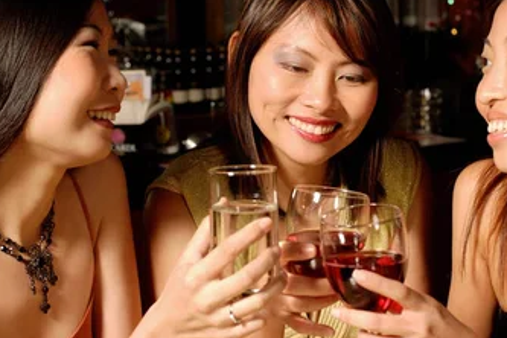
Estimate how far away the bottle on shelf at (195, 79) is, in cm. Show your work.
Endpoints: (196, 48), (195, 103)
Physical size: about 28.2 cm
Apparent size = sqrt((196 - 195)^2 + (103 - 48)^2) = 55 px
Focal length: about 1170 px
Depth = focal length * physical size / apparent size = 1170 * 28.2 / 55 = 599.9 cm
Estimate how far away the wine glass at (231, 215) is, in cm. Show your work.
Endpoints: (243, 164), (246, 295)
Physical size: about 18.3 cm
Apparent size = sqrt((246 - 243)^2 + (295 - 164)^2) = 131 px
Depth = focal length * physical size / apparent size = 1170 * 18.3 / 131 = 163.4 cm
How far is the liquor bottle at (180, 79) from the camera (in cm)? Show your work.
Endpoints: (179, 49), (179, 104)
Physical size: about 27.9 cm
Apparent size = 104 - 49 = 55 px
Depth = focal length * physical size / apparent size = 1170 * 27.9 / 55 = 593.5 cm
